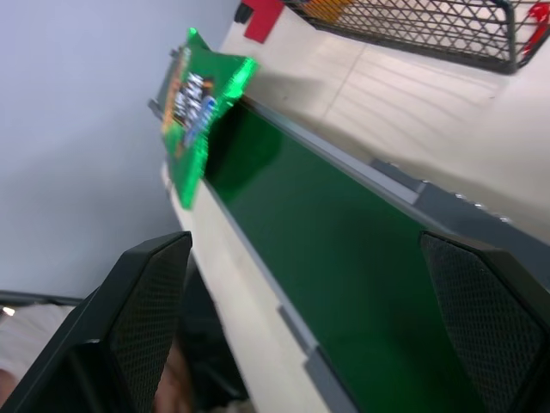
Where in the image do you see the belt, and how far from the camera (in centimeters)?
(343, 259), 16.5 centimeters

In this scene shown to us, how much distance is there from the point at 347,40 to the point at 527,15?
0.163m

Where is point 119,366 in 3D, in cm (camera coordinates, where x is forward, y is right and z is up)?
(6.0, -2.8, -2.8)

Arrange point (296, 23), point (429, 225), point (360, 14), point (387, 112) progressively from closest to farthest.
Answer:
1. point (429, 225)
2. point (387, 112)
3. point (360, 14)
4. point (296, 23)

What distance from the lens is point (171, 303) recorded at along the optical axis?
0.084m

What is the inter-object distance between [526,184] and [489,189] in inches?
0.71

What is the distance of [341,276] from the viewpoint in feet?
0.533

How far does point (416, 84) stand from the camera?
0.254 metres

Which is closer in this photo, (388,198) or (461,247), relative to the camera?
(461,247)

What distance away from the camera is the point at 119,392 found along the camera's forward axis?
6.1 cm

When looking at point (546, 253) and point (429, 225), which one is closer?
point (546, 253)

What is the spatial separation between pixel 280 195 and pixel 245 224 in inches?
1.56

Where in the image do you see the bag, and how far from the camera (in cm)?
(195, 99), 34.0 cm

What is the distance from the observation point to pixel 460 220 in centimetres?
13.1

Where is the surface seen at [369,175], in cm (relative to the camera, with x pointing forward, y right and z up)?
(17.2, 4.8, 1.8)

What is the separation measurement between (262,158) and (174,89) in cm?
22.4

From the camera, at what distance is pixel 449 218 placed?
0.134 m

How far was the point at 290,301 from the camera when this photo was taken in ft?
0.608

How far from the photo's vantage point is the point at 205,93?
0.319 metres
